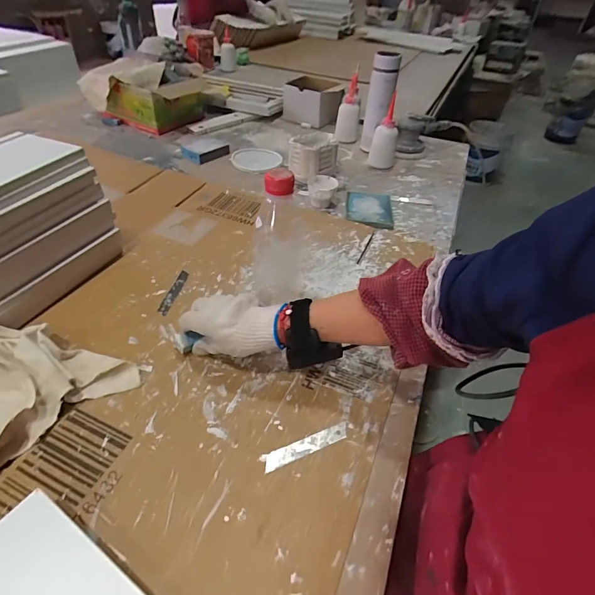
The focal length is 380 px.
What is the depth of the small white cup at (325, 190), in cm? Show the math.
Edges: (323, 174), (323, 209)
True size ≈ 7.6 cm
Size in pixels = 209 - 174 = 35 px
Depth = focal length * true size / size in pixels = 380 * 7.6 / 35 = 82.5 cm
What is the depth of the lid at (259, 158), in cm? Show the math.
Edges: (229, 158), (282, 162)
True size ≈ 13.8 cm
Size in pixels = sqrt((282 - 229)^2 + (162 - 158)^2) = 53 px
Depth = focal length * true size / size in pixels = 380 * 13.8 / 53 = 98.9 cm
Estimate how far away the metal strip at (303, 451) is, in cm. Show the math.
Edges: (265, 465), (346, 428)
True size ≈ 9.9 cm
Size in pixels = sqrt((346 - 265)^2 + (465 - 428)^2) = 89 px
Depth = focal length * true size / size in pixels = 380 * 9.9 / 89 = 42.3 cm
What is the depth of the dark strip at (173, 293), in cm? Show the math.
Edges: (186, 271), (160, 313)
True size ≈ 7.7 cm
Size in pixels = sqrt((186 - 160)^2 + (313 - 271)^2) = 49 px
Depth = focal length * true size / size in pixels = 380 * 7.7 / 49 = 59.7 cm
